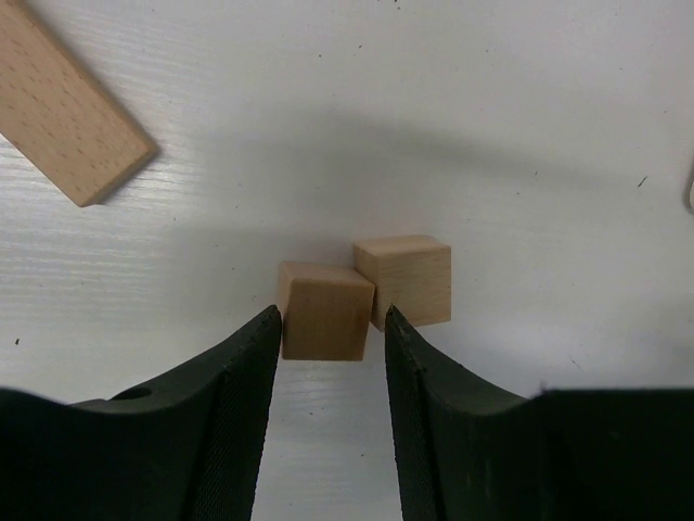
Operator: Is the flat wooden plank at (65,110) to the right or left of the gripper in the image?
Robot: left
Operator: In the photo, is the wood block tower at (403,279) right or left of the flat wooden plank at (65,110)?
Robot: right
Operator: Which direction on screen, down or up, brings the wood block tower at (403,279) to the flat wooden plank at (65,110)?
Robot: up
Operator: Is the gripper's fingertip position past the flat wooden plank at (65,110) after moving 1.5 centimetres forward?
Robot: no
